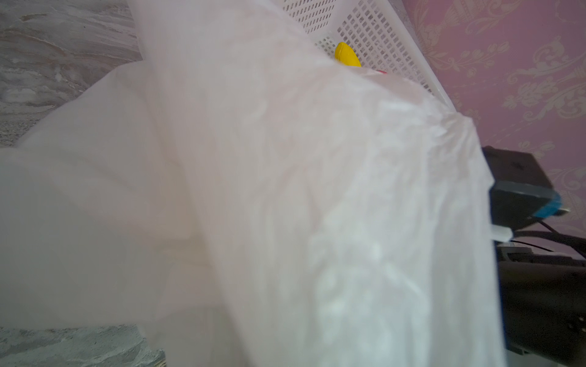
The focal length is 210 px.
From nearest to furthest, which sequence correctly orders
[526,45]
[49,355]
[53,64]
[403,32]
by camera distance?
[49,355] < [53,64] < [403,32] < [526,45]

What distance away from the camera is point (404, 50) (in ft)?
1.311

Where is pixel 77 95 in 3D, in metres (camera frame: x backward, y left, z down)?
(-0.235, 0.245, -0.091)

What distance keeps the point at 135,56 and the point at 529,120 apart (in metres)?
0.870

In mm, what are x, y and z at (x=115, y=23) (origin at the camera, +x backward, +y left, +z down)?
(-269, 231, -192)

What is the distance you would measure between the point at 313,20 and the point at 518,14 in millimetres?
549

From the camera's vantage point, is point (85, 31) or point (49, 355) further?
point (85, 31)

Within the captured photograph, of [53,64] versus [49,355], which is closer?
[49,355]

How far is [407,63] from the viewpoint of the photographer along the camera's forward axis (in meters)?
0.408

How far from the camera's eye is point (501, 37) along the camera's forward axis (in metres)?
0.541

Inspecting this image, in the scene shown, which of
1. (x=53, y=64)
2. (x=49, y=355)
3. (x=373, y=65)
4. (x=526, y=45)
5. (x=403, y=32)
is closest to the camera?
(x=49, y=355)

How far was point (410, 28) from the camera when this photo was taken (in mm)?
636

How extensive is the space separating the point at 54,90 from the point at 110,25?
10.6 cm

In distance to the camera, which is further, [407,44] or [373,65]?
[373,65]

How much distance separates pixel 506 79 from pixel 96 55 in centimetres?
88.0

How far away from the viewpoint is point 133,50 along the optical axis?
0.272m

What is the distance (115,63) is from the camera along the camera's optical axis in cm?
25.9

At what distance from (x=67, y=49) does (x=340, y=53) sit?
1.266ft

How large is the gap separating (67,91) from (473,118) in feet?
2.973

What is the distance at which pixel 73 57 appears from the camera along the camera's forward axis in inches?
9.51

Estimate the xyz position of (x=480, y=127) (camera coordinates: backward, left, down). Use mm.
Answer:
(-619, -572, -147)

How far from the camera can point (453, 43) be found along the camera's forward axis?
0.625 metres

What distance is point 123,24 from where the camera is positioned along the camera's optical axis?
27.3 cm
